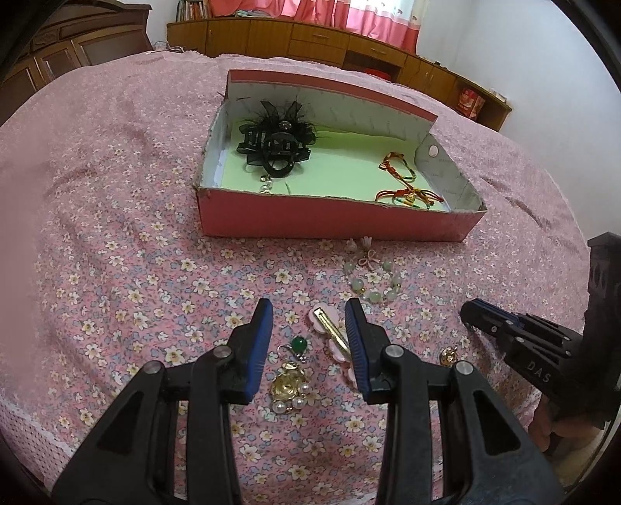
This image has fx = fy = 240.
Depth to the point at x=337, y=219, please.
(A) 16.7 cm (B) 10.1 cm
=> A
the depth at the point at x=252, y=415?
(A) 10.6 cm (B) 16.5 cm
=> A
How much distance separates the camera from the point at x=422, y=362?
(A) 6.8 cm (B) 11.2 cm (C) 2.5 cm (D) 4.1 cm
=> A
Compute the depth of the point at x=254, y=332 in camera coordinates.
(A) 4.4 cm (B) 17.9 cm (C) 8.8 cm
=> C
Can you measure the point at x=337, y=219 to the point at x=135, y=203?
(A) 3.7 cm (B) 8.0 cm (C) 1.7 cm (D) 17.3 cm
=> D
